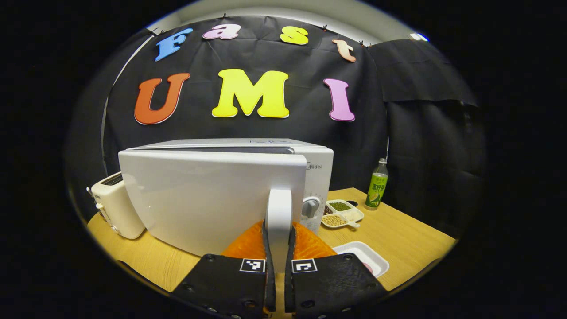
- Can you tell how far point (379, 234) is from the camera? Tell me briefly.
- 26.7 centimetres or so.
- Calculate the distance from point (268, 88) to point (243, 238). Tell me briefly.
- Somewhere around 61.5 centimetres.
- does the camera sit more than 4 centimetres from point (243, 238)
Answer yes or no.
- Yes
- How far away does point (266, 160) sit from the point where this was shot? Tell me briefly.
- Approximately 12.4 centimetres.
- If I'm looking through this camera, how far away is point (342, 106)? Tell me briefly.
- Approximately 63.1 centimetres.
